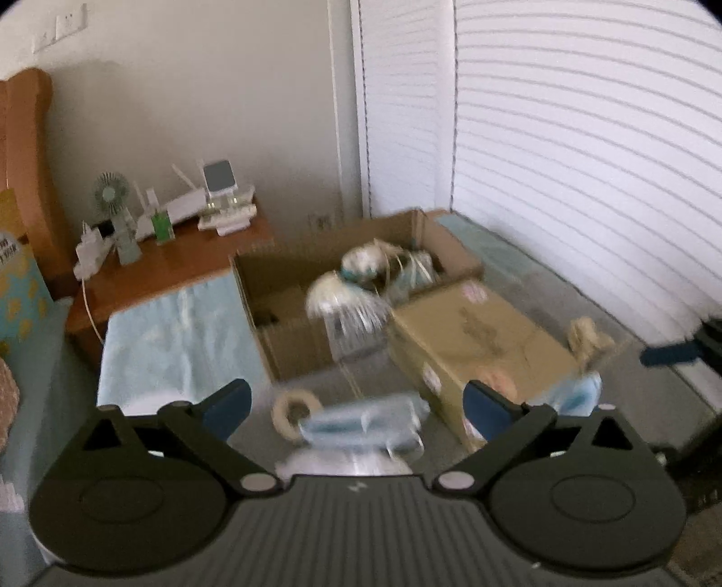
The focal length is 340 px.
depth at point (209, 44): 61.0 cm
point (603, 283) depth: 33.8 cm
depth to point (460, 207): 56.4 cm
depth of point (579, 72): 25.3 cm
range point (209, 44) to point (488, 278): 86.4 cm
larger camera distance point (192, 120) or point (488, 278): point (192, 120)
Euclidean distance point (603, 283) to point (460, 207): 29.6 cm
